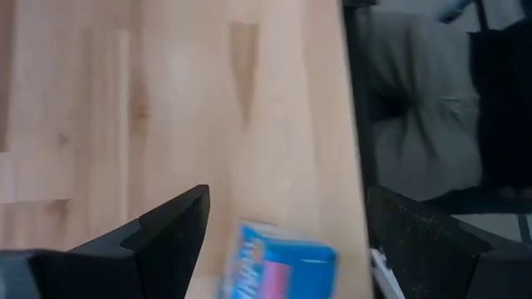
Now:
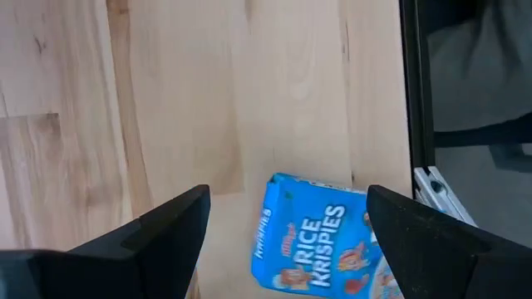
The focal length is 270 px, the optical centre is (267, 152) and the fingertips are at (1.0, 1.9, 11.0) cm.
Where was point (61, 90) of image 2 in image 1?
[76, 178]
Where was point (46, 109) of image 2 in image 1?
[58, 195]
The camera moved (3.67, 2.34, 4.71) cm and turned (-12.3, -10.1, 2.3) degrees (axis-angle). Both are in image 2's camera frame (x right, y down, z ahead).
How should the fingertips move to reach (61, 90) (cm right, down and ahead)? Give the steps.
In image 1: (76, 178)
Lens distortion: small
Without the rotation = (76, 178) rotated by (12.3, 10.1, -2.3) degrees = (140, 126)
Disparity in x = 140 - 61 = 79 px
Pixels from centre = 140 - 267 = -127 px
Depth = (focal length * move right - pixels from centre * move ahead) / disparity = (270 * 3.67 - (-127) * 4.71) / 79 = (990.9 - (-598.17)) / 79 = 1589.07 / 79 = 20.1 cm
Right of the camera: about -15.5 cm
Down from the camera: about -4.7 cm
From the fingertips = (right, down, depth) - fingertips = (-15.5, -4.7, 20.1) - (1.0, 1.9, 11.0) = (-16.5, -6.6, 9.1) cm
Between the fingers? no
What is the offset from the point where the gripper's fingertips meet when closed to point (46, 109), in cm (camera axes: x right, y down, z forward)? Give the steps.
In image 1: (58, 195)
Lens distortion: small
Without the rotation = (58, 195) rotated by (12.3, 10.1, -2.3) degrees = (128, 142)
Disparity in x = 128 - 46 = 82 px
Pixels from centre = 128 - 267 = -139 px
Depth = (focal length * move right - pixels from centre * move ahead) / disparity = (270 * 3.67 - (-139) * 4.71) / 82 = (990.9 - (-654.69)) / 82 = 1645.59 / 82 = 20.1 cm
Right of the camera: about -16.7 cm
Down from the camera: about -3.2 cm
From the fingertips = (right, down, depth) - fingertips = (-16.7, -3.2, 20.1) - (1.0, 1.9, 11.0) = (-17.7, -5.1, 9.1) cm
Between the fingers? no
